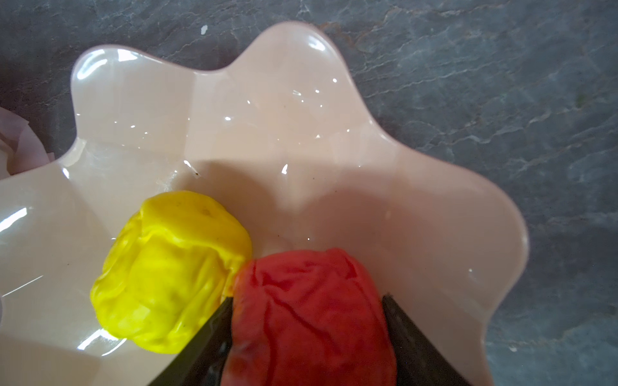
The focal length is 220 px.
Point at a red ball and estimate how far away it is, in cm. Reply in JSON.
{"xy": [311, 334], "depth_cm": 6.7}
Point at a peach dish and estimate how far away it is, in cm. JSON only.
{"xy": [301, 133], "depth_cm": 11.5}
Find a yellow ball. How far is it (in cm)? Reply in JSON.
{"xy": [171, 270], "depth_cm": 9.0}
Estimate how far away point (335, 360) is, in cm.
6.5
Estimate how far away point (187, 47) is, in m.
0.172
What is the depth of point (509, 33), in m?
0.140
